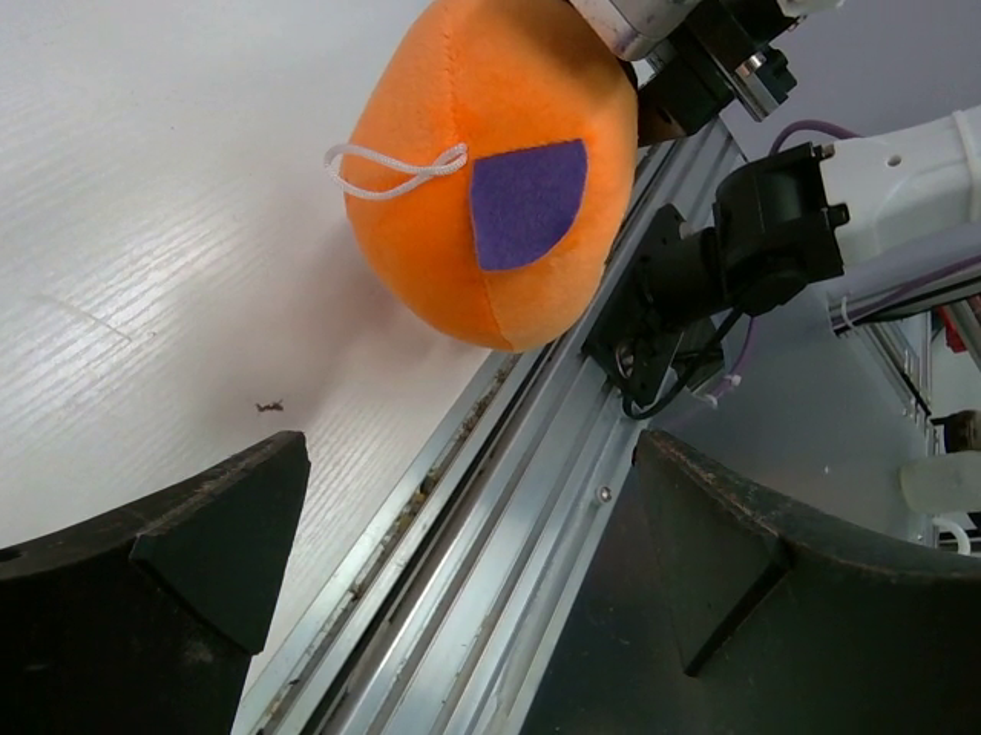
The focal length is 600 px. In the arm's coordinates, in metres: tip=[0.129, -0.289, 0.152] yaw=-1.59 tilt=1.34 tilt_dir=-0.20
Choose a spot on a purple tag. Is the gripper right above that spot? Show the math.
Purple tag: pixel (526, 192)
Where the gripper would land: (275, 517)
Error right in the image ≈ -0.003 m
Error up in the image ≈ 0.058 m
Image right, in the arm's axes = (cos(yaw), sin(yaw)) = (cos(-1.59), sin(-1.59)) = (-0.019, -1.000)
Image up, in the arm's axes = (-sin(yaw), cos(yaw)) = (1.000, -0.019)
Move = error right × image right + error up × image up = -0.003 × (-0.019, -1.000) + 0.058 × (1.000, -0.019) = (0.058, 0.002) m
Goal = tip + move = (0.129, -0.289) + (0.058, 0.002) = (0.187, -0.287) m
Distance to move = √(0.058² + 0.002²) = 0.058 m
Lined up (within 0.02 m)? 0.058 ≥ 0.02, so no
